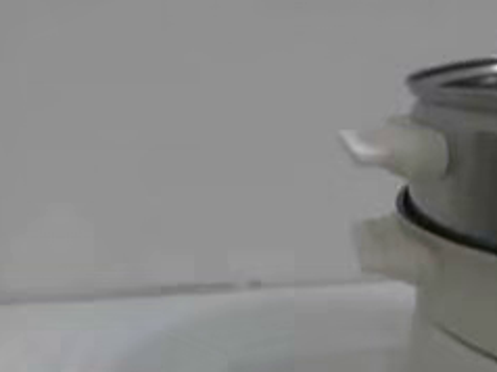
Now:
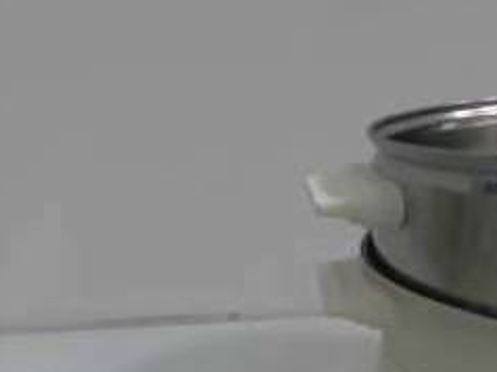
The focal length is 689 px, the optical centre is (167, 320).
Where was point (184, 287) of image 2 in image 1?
[206, 255]
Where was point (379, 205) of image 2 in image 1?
[420, 153]
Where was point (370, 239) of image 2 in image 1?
[407, 195]
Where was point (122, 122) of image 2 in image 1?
[142, 85]
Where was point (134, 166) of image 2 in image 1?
[155, 130]
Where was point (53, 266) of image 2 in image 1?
[72, 234]
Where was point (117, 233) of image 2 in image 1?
[138, 200]
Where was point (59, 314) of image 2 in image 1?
[78, 284]
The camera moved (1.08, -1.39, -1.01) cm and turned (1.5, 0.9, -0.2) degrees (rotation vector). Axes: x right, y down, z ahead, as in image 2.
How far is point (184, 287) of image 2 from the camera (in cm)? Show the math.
In image 1: (206, 255)
Lens distortion: small
With the camera's turn undone = (206, 255) rotated by (-1.5, -0.9, 0.2) degrees = (195, 273)
Parallax in y = 273 - 287 = -14 px
Pixels from centre = 273 - 320 = -47 px
Depth = (focal length × move down - pixels from centre × move ahead) / parallax = (689 × (-1.39) - (-47) × (-1.01)) / (-14) = (-957.71 - 47.47) / (-14) = -1005.18 / (-14) = 71.8 cm
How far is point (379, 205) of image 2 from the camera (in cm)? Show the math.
In image 1: (420, 153)
Lens distortion: small
With the camera's turn undone = (420, 153) rotated by (-1.5, -0.9, 0.2) degrees = (407, 174)
Parallax in y = 174 - 205 = -31 px
Pixels from centre = 174 - 320 = -146 px
Depth = (focal length × move down - pixels from centre × move ahead) / parallax = (689 × (-1.39) - (-146) × (-1.01)) / (-31) = (-957.71 - 147.46) / (-31) = -1105.17 / (-31) = 35.7 cm
